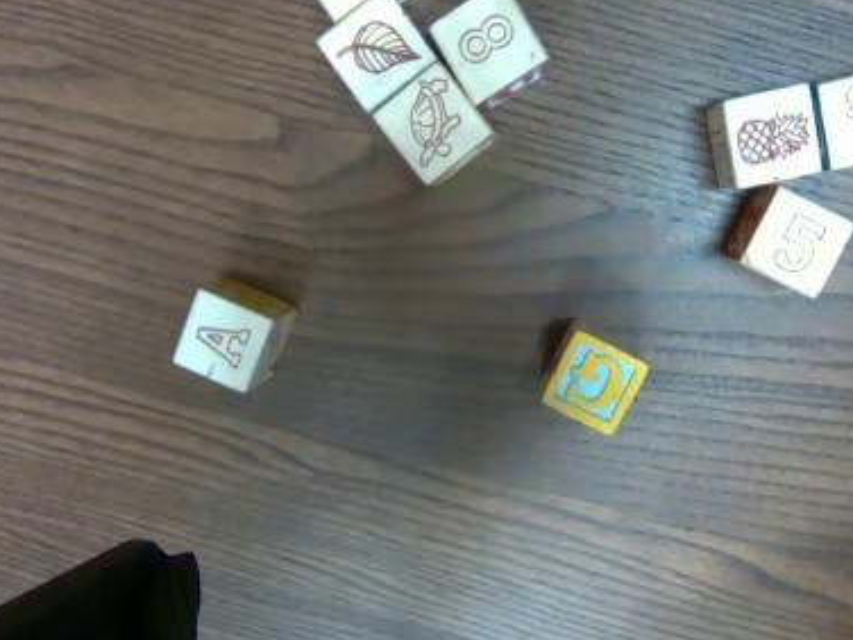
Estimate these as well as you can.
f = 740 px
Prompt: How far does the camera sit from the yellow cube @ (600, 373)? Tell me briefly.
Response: 26.5 cm, roughly.

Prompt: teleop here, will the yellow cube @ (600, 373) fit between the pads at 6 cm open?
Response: yes

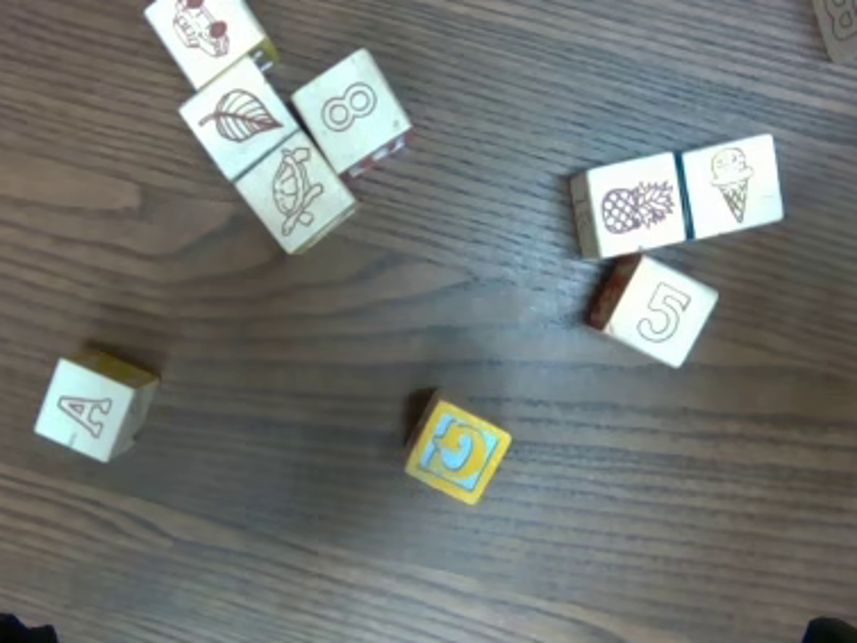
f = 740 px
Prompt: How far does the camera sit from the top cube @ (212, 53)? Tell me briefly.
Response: 24.4 cm, roughly.

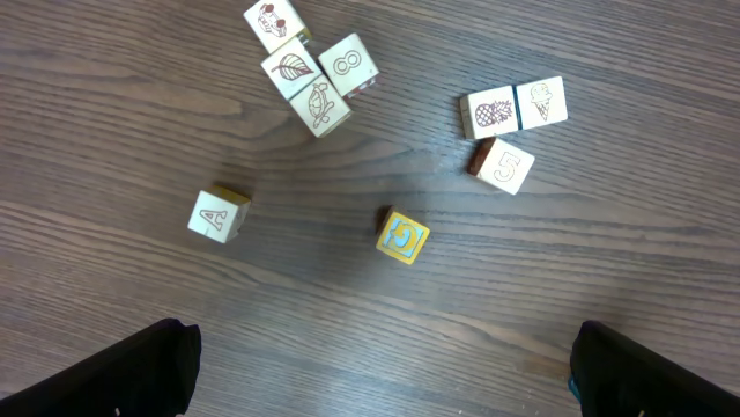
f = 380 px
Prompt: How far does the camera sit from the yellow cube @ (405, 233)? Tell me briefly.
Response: 26.5 cm, roughly.

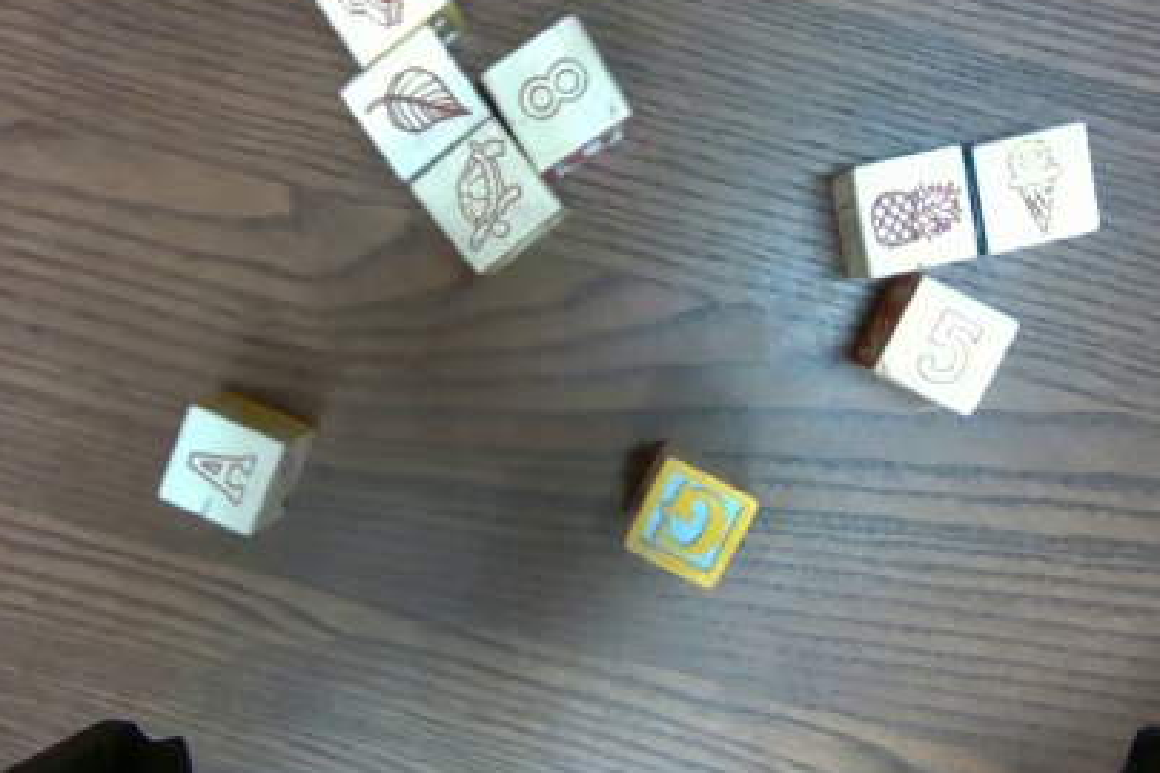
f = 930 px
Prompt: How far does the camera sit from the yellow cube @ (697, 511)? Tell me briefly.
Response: 26.5 cm, roughly.

